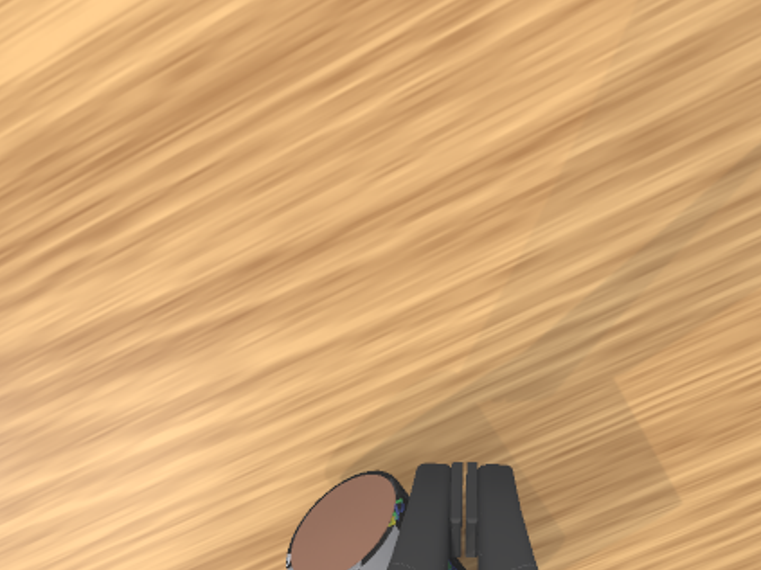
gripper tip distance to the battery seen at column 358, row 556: 0.023 metres
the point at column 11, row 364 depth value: 0.137 metres
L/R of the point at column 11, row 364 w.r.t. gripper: left
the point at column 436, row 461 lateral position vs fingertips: 0.006 metres to the left
